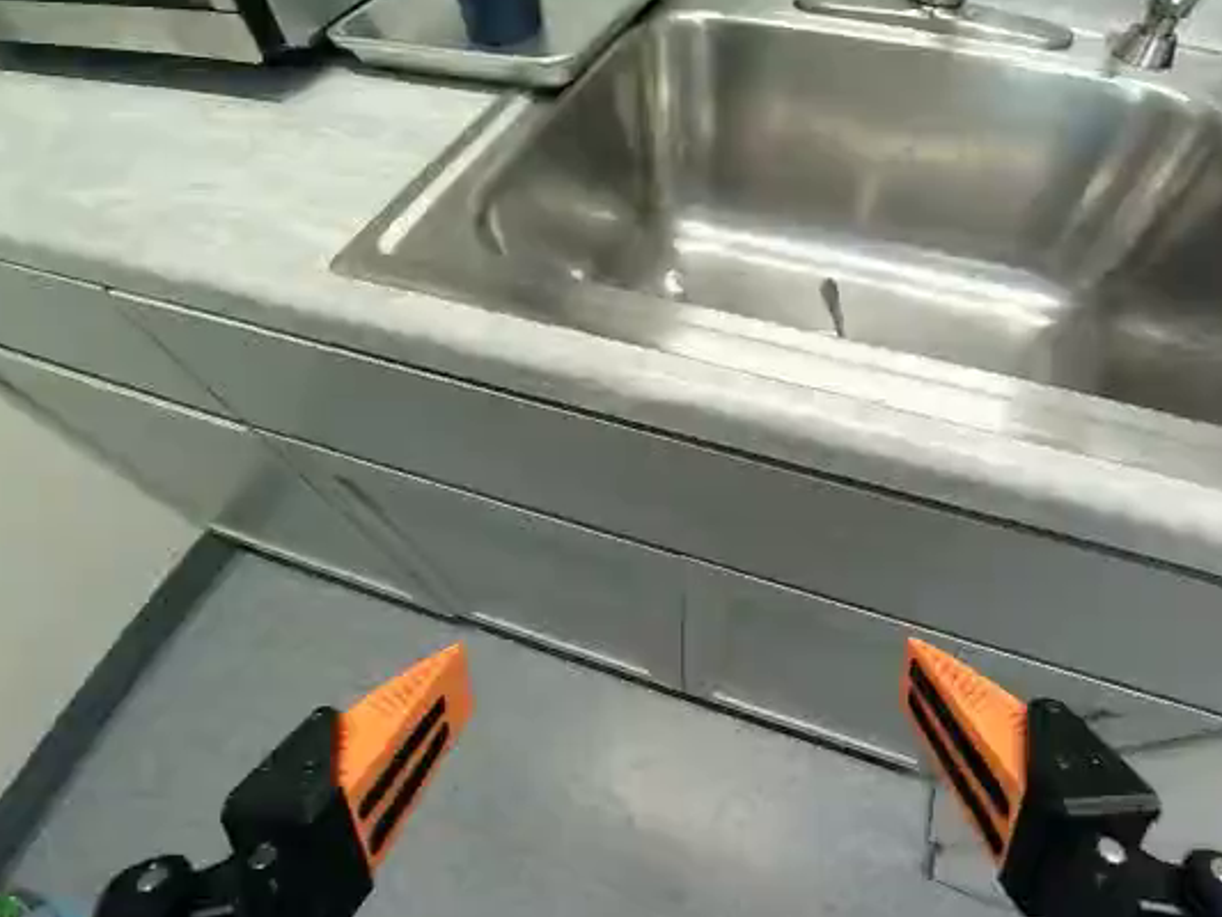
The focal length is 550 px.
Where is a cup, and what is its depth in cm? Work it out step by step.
Position in the image: (494, 5)
Endpoints: (461, 6), (539, 6)
Size in the image = 539 - 461 = 78 px
Physical size ≈ 6.5 cm
Depth = focal length * physical size / size in the image = 550 * 6.5 / 78 = 45.8 cm
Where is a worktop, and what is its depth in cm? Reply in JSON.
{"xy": [182, 179], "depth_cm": 39.5}
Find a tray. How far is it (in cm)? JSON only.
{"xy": [402, 42], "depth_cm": 45.0}
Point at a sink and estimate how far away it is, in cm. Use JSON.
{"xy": [913, 216], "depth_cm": 59.5}
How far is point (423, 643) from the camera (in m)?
1.061
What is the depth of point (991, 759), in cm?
12.7
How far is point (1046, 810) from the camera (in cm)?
11.0
